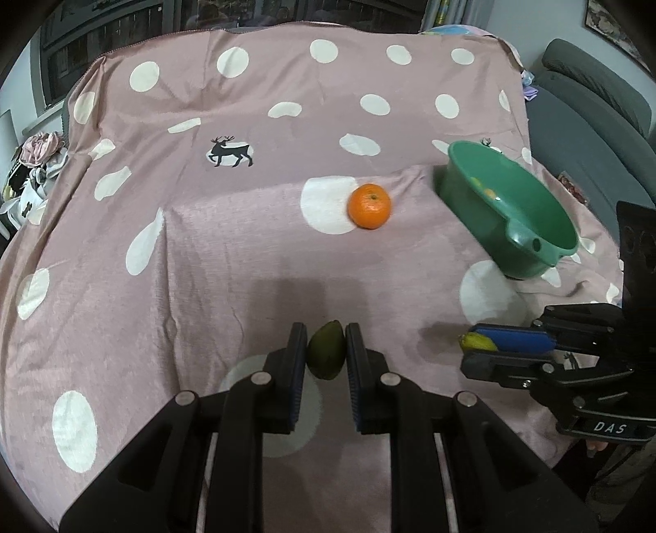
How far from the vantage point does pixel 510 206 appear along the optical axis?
31.8 centimetres

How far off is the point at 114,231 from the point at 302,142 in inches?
11.44

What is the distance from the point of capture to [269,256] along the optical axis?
21.2 centimetres

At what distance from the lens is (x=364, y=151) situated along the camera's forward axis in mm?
355

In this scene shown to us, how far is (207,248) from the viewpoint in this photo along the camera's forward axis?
7.75 inches

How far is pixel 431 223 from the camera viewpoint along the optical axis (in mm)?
239

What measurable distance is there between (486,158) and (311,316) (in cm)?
33.9

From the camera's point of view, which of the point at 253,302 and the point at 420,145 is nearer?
the point at 253,302

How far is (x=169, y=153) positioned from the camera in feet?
0.97

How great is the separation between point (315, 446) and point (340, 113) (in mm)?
515

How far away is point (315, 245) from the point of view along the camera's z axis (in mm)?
230

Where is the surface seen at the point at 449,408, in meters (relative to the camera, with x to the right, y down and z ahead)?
(0.040, 0.047, 0.067)

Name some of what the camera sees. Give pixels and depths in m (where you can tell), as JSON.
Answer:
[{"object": "pink polka-dot cloth", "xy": [253, 263], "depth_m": 0.204}, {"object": "grey sofa", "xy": [591, 119]}]

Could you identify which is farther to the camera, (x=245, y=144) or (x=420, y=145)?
(x=420, y=145)

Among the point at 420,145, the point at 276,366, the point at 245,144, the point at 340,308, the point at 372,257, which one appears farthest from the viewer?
the point at 420,145

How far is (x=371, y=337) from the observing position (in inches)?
7.15

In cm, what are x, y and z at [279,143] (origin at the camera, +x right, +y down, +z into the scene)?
(-7.5, -18.7, 34.0)

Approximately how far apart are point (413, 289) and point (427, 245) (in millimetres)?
50
